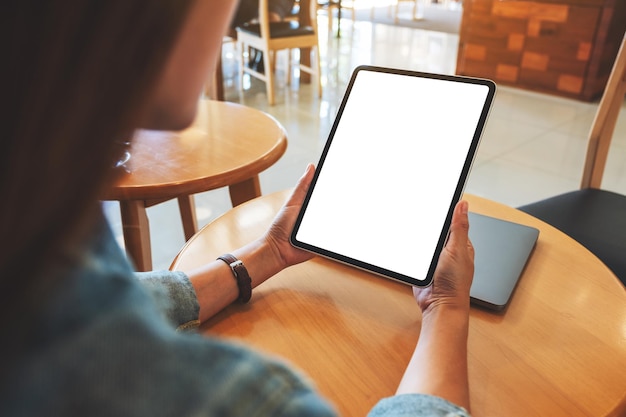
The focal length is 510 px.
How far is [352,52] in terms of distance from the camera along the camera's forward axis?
5055mm

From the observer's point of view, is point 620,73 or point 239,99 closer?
point 620,73

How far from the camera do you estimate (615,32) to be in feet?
11.3

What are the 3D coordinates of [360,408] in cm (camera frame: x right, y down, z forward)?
(5, 21, 53)

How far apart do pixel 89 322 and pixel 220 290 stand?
44 centimetres

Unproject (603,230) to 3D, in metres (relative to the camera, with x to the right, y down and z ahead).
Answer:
(0.61, 0.05, 1.08)

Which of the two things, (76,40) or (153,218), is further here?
(153,218)

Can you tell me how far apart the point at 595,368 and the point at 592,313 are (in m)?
0.11

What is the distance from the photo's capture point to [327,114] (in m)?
3.29

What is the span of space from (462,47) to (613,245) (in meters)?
3.35

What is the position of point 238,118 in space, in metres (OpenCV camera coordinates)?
(-0.20, -0.24, 1.38)

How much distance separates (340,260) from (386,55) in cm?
447

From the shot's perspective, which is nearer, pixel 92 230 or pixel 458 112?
pixel 92 230

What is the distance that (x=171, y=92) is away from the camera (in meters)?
0.31

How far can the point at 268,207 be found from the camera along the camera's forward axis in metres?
0.92

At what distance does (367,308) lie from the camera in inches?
27.0

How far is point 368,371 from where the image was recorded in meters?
0.58

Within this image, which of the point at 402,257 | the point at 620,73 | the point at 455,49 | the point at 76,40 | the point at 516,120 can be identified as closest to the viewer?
the point at 76,40

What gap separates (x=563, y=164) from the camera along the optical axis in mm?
2533

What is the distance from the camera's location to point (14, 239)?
207 mm

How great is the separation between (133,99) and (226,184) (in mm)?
857

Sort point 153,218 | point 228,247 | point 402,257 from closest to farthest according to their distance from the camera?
point 402,257, point 228,247, point 153,218

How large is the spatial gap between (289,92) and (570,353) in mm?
3395
